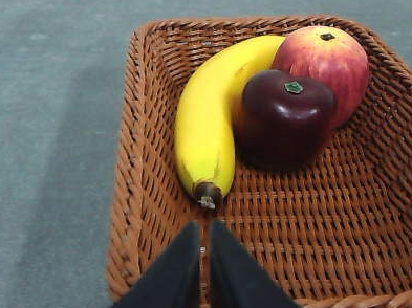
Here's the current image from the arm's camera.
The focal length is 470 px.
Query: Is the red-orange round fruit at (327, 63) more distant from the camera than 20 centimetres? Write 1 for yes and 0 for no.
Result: 1
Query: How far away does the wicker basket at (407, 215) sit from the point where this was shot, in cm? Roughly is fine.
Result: 28 centimetres
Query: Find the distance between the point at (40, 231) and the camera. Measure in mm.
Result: 281 millimetres
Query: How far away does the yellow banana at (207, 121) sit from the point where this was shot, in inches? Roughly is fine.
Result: 11 inches
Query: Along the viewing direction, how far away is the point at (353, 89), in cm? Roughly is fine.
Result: 32 centimetres
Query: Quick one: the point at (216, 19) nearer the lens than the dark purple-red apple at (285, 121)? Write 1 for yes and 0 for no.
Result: 0
